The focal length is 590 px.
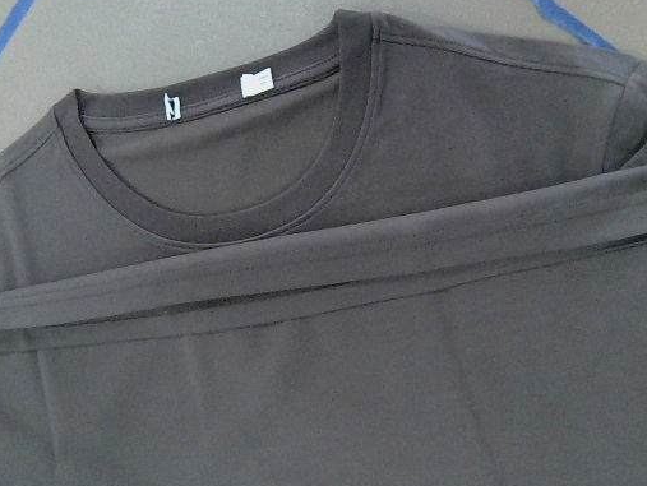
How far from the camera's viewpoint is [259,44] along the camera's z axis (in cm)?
34.0

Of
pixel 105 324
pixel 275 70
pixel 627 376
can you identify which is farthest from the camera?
pixel 105 324

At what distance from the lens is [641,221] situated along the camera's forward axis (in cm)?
30.2

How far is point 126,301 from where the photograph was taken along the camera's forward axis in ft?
1.183

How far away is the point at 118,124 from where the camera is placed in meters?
0.358

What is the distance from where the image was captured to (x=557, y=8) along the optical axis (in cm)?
30.6

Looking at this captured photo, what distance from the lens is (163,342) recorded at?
35.7 centimetres

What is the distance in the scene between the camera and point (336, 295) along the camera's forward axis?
334mm

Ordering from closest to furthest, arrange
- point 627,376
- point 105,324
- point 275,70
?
1. point 627,376
2. point 275,70
3. point 105,324

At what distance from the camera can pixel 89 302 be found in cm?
36.6

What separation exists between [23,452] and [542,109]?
1.249ft

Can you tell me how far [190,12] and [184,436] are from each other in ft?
0.838

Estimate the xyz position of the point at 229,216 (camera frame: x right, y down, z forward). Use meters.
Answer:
(-0.056, -0.016, 0.345)

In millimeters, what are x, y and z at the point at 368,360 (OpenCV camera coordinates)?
(25, 66, 332)

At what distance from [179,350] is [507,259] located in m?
0.197

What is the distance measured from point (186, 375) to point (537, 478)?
205mm

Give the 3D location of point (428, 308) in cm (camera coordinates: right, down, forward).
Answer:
(5.7, 3.6, 32.5)

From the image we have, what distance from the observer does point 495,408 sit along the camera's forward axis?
32.0 centimetres

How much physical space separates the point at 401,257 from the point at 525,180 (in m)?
0.076

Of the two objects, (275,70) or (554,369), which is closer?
(554,369)

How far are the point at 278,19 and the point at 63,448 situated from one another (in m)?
0.299

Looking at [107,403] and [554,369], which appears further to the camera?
[107,403]
